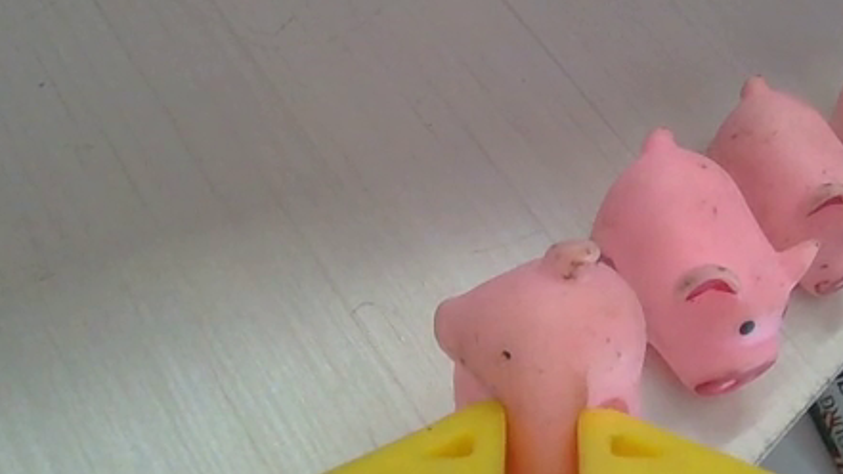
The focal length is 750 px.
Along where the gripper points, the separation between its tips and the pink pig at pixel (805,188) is 7.3cm.
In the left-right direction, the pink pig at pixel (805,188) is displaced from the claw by 5.6cm to the right.
